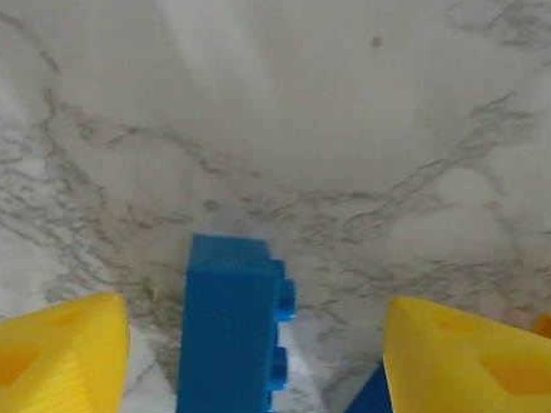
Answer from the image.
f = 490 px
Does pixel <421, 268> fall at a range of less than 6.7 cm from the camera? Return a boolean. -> False
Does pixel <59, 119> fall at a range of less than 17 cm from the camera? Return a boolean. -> True
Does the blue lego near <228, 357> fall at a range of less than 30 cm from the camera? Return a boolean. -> True
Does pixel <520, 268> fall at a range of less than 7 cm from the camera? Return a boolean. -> False
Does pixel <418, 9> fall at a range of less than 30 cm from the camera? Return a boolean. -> True
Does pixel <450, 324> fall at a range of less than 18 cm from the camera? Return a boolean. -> True
